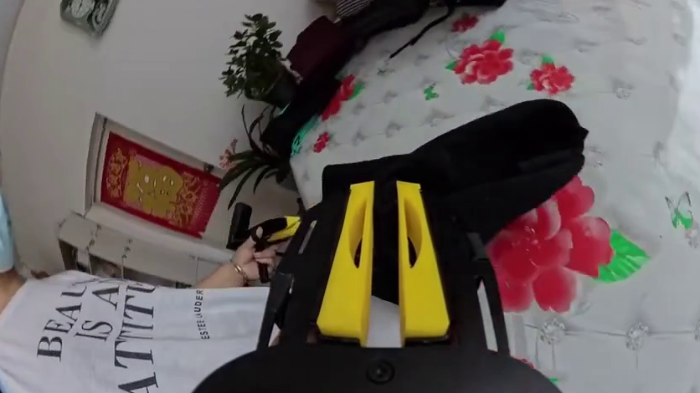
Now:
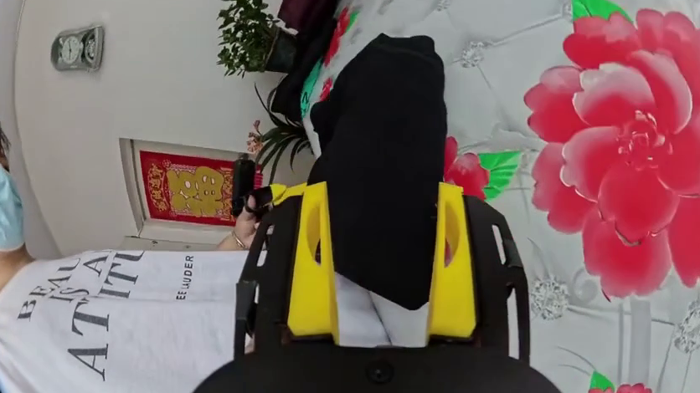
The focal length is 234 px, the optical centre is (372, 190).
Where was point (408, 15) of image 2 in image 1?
[407, 117]
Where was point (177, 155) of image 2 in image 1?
[144, 148]
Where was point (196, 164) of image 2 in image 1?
[160, 161]
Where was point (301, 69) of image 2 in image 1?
[299, 114]
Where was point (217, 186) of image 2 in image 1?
[174, 189]
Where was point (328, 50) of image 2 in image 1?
[327, 107]
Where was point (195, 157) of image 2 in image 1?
[161, 155]
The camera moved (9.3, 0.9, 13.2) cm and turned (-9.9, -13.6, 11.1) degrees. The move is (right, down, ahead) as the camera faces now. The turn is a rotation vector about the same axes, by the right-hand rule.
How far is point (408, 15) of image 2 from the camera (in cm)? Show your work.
In image 1: (407, 117)
Lens distortion: too large to triangulate
Depth by eye ≈ 31.4 cm
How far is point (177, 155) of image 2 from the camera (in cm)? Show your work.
In image 1: (144, 148)
Lens distortion: too large to triangulate
Depth by eye ≈ 141.3 cm
